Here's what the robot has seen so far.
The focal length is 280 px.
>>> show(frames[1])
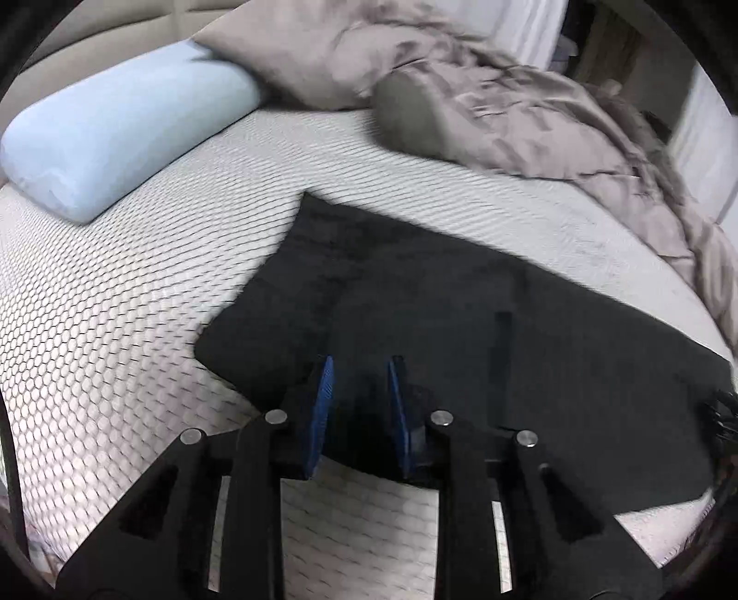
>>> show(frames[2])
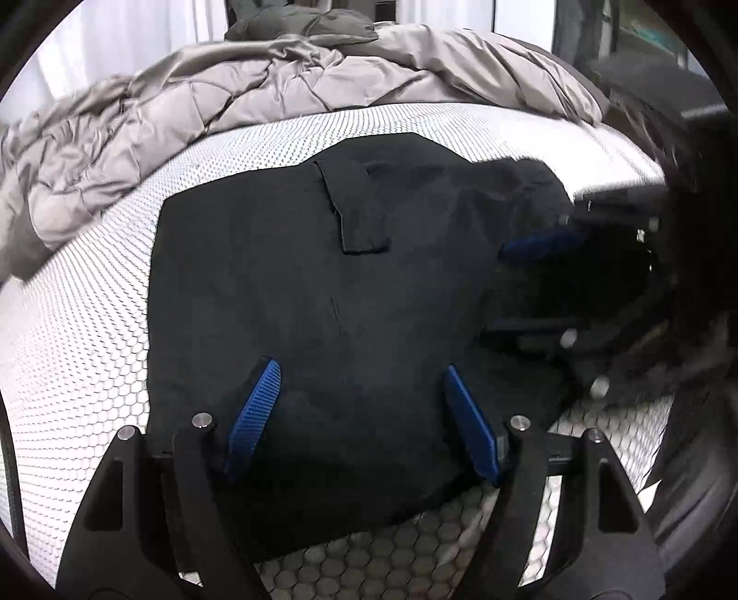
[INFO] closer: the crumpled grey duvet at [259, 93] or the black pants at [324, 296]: The black pants
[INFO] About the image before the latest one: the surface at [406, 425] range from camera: 0.08 metres
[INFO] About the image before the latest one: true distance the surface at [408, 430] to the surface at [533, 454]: 0.04 metres
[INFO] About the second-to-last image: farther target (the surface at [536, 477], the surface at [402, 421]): The surface at [402, 421]
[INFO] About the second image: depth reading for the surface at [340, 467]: 0.11 metres
